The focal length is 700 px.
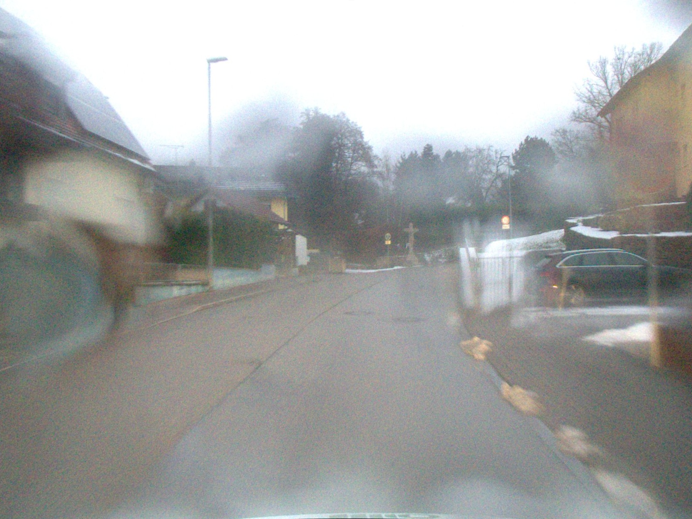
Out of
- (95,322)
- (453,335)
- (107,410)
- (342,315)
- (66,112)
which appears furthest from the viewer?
(66,112)

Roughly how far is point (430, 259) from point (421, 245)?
2899 mm

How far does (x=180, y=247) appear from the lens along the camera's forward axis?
2543 centimetres

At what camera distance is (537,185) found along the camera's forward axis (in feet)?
172

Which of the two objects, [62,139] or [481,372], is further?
[62,139]

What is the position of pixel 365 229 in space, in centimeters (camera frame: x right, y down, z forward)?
(203, -299, 7167)

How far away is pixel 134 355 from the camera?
10.5 m

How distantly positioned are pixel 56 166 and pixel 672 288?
1702 cm

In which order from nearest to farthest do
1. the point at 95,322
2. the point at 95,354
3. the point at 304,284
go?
the point at 95,354
the point at 95,322
the point at 304,284

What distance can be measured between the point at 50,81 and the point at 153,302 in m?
6.46

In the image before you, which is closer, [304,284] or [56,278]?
[56,278]

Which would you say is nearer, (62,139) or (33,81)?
(62,139)

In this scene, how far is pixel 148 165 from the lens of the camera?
2514 centimetres

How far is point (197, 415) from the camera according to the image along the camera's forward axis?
6.74 m

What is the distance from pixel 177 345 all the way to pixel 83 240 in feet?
32.1

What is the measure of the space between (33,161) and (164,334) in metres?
5.69

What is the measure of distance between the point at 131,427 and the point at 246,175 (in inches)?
2384

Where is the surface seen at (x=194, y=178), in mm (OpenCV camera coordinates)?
(-13841, -7006, 63732)

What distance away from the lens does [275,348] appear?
1149 cm

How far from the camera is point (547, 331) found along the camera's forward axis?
1268 cm

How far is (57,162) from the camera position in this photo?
19621mm

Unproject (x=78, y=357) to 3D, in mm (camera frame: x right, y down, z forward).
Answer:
(-3956, 1387, 10346)

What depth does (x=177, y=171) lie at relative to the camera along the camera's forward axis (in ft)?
211
